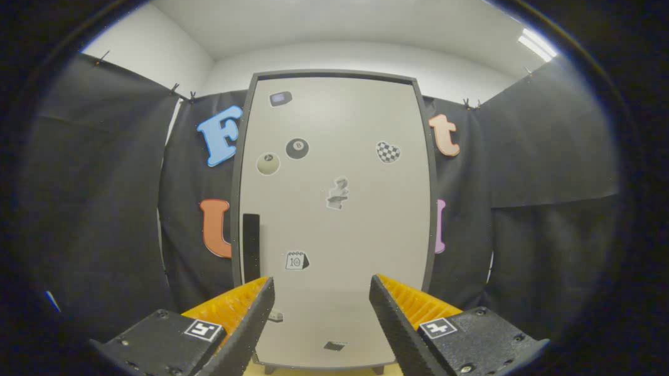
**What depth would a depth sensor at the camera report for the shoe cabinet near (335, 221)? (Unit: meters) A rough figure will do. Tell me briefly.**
0.36 m or so.

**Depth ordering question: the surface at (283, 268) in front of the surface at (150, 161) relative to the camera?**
yes

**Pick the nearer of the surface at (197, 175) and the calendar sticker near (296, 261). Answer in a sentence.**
The closer one is the calendar sticker near (296, 261).

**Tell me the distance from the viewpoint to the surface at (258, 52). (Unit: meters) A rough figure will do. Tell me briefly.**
Around 1.53 m.

